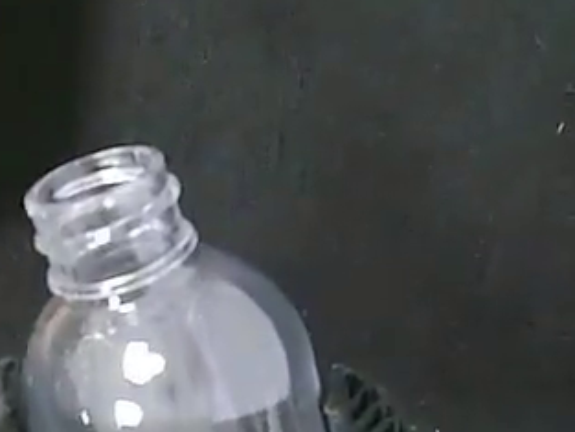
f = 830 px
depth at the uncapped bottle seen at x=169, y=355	116 mm.
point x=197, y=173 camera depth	200 mm.
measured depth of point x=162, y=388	115 mm.
